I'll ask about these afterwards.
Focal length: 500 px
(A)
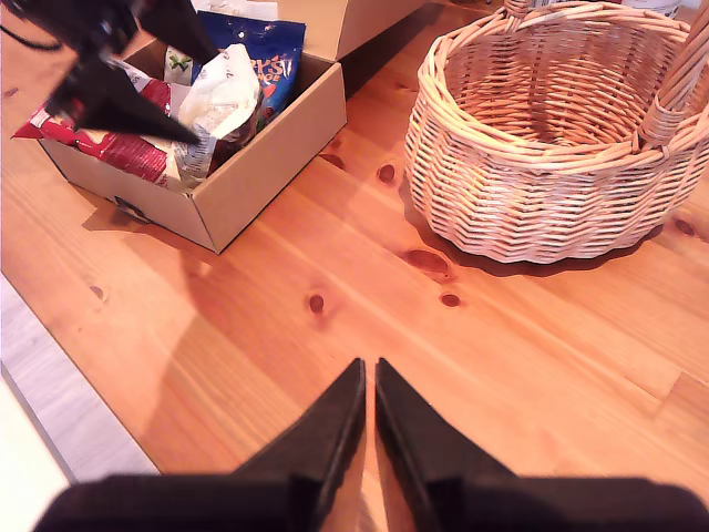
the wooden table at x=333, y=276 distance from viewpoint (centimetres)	40.0
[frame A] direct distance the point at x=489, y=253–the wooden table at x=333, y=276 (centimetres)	12.2
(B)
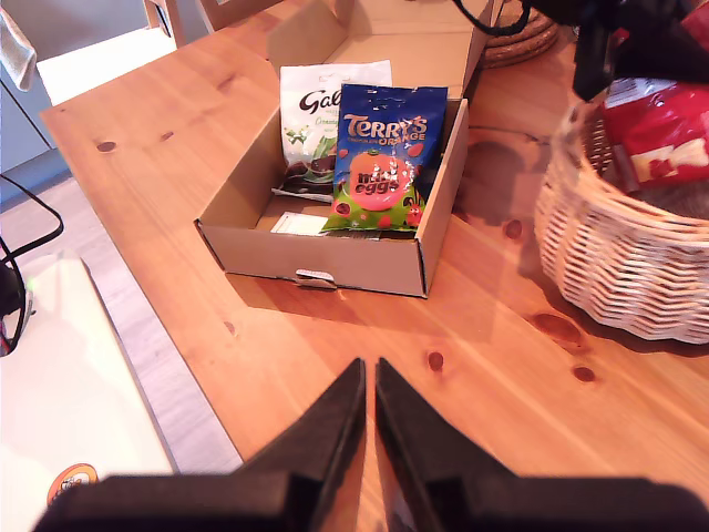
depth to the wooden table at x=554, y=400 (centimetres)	34.3
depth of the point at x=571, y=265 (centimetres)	35.2
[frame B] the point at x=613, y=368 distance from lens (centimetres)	35.1
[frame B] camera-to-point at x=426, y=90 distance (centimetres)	46.8
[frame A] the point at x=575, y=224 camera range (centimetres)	33.4
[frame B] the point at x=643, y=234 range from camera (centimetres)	28.8
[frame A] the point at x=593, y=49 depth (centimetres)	40.9
